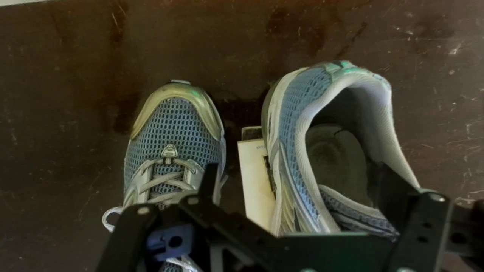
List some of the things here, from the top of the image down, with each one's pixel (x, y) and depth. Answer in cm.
1. blue mesh sneaker: [322, 124], 22.2 cm
2. blue mesh sneaker: [178, 130], 24.8 cm
3. white cardboard box: [259, 198], 27.0 cm

